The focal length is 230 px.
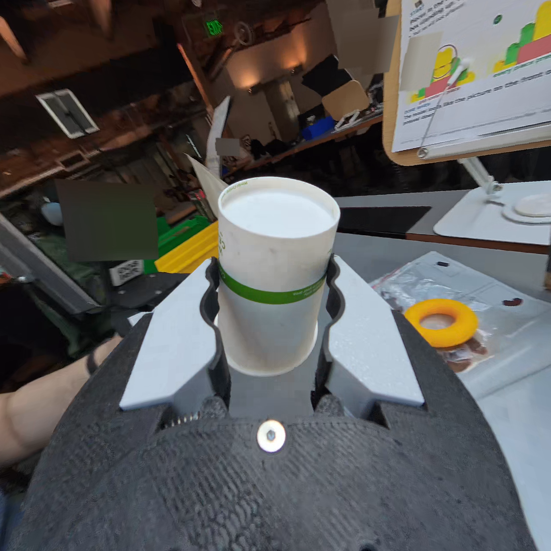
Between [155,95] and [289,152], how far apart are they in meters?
3.743

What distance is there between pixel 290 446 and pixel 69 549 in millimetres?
39

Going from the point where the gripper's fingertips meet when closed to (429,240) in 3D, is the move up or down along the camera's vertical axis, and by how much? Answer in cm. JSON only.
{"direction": "up", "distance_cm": 4.8}

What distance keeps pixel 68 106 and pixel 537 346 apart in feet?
9.498

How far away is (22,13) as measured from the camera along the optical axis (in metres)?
2.981

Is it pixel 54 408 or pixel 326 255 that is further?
pixel 54 408

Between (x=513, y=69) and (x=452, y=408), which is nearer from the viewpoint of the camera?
(x=452, y=408)

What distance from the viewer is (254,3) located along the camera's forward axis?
4.656 m

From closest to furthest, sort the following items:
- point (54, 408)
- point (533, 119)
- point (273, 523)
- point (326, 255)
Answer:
point (273, 523), point (326, 255), point (533, 119), point (54, 408)

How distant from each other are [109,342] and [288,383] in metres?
0.254

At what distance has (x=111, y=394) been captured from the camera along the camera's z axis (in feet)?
0.203

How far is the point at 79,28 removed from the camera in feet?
11.502

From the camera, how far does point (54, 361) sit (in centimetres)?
104.5

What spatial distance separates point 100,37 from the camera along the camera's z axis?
11.972ft

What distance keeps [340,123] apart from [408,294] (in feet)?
6.797

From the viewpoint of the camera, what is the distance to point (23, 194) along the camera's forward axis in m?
4.975

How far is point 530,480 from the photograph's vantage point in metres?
0.152

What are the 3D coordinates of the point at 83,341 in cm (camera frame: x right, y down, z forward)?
(-86.0, 29.3, 103.3)

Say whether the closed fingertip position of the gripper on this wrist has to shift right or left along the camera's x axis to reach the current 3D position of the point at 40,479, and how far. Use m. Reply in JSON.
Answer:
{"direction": "left", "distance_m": 0.046}

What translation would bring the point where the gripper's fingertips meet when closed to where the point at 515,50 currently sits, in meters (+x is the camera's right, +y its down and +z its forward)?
(0.238, -0.208, 0.074)

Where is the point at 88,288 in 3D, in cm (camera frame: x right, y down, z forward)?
(-69.8, 5.0, 86.4)

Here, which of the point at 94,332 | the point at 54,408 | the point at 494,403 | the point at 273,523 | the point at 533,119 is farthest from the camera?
the point at 94,332

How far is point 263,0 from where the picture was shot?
4.694m

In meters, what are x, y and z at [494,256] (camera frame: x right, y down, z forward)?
(0.285, -0.024, 0.301)

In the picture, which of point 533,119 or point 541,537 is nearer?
point 541,537

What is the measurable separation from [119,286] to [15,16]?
209.68 inches

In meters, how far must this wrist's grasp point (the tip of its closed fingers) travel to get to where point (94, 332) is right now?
0.845
